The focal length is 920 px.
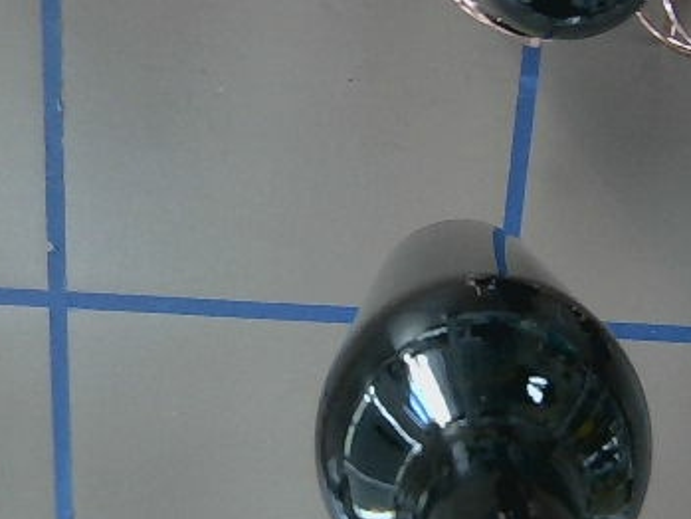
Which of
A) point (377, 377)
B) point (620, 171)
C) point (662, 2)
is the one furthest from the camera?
point (620, 171)

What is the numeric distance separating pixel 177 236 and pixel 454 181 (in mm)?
153

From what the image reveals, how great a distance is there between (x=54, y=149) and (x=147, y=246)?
6.9 cm

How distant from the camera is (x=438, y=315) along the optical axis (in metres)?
0.192

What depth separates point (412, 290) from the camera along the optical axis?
20.7 cm

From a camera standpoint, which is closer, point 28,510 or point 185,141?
point 185,141

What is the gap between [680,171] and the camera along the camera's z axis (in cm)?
47.7

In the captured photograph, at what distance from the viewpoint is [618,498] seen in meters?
0.185

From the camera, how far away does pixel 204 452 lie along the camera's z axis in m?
0.546

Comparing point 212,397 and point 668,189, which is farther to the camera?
point 212,397

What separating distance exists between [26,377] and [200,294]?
0.112 meters

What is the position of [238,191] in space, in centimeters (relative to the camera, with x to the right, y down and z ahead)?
(-5.7, -3.7, 49.7)

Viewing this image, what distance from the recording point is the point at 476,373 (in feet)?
0.591

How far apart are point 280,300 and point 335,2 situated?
0.164 metres

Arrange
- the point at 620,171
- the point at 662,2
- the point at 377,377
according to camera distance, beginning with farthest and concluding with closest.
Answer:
the point at 620,171 > the point at 662,2 > the point at 377,377

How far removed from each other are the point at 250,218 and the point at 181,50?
9.5 centimetres

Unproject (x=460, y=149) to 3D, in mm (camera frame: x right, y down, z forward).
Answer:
(61, -59, 482)

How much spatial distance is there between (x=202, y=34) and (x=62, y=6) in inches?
2.80

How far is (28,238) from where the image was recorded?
0.513 metres

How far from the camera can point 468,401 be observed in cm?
17.7

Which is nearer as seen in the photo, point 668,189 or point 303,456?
point 668,189

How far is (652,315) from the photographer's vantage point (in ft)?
1.648

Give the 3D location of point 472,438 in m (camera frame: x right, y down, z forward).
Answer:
(0.023, 0.033, 0.167)
